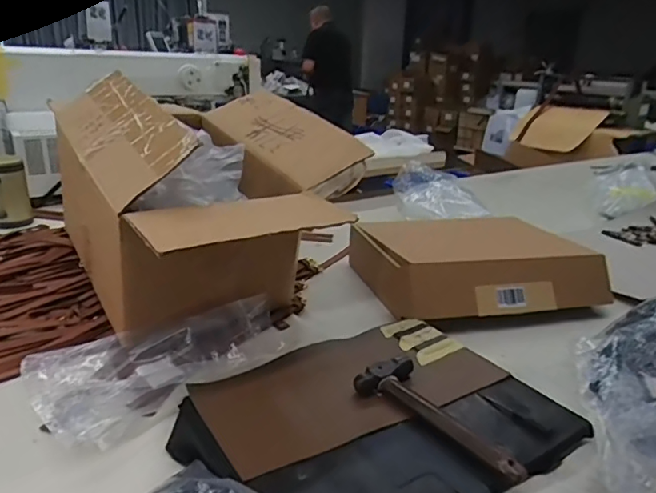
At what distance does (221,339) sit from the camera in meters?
0.662

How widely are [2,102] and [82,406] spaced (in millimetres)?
1251

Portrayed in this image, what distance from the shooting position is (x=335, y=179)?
2.428 feet

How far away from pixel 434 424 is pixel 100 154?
1.734ft

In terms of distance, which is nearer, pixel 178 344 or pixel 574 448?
pixel 574 448

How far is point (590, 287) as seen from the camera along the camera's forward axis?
877mm

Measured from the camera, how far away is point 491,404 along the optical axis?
582mm

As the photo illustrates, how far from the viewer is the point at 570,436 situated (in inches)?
20.97

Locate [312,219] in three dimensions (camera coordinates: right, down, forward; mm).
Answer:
(-18, -31, 598)

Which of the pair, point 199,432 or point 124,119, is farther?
point 124,119

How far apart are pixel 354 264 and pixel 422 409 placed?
0.497 meters

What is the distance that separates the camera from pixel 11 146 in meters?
1.357

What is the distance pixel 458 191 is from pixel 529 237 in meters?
0.481

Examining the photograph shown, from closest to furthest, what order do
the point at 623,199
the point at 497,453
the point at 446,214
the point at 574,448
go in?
the point at 497,453 → the point at 574,448 → the point at 446,214 → the point at 623,199

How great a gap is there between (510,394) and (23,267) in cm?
78.6

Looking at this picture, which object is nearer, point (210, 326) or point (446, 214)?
point (210, 326)

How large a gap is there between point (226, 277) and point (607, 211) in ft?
4.463

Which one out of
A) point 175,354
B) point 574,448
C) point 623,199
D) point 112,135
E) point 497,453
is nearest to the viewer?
point 497,453

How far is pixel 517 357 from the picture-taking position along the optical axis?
2.394 feet

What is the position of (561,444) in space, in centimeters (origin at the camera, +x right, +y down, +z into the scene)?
(23.4, 19.9, 52.0)

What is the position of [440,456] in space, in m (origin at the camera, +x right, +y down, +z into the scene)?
(0.107, 0.201, 0.495)

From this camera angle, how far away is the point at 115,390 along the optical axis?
0.535 metres

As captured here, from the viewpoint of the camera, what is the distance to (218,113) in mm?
983
